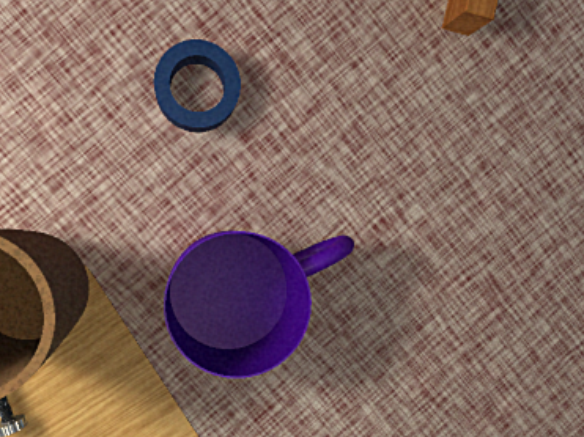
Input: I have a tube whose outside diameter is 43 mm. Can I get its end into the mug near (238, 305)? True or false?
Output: True.
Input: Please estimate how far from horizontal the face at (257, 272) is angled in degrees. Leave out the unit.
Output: 0
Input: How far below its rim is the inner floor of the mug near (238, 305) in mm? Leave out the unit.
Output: 61
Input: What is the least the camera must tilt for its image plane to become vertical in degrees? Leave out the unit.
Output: 79
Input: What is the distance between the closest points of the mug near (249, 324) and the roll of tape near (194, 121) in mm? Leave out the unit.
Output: 61
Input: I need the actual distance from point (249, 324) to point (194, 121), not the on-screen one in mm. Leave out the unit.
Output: 127
